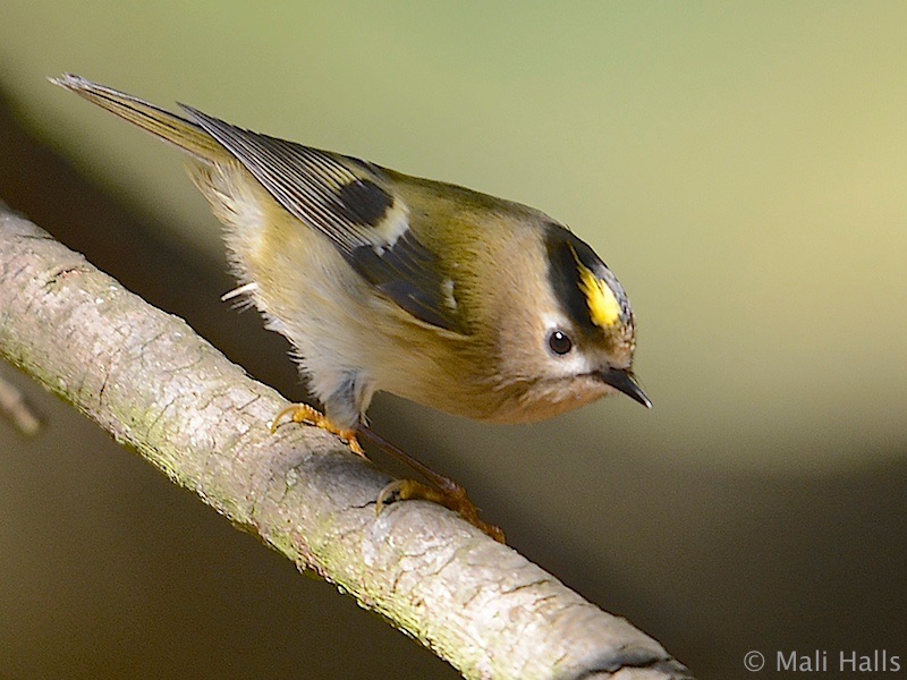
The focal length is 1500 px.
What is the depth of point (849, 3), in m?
0.194
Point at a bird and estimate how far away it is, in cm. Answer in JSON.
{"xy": [400, 282], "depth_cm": 18.4}
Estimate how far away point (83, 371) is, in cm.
20.1
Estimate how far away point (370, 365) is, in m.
0.187
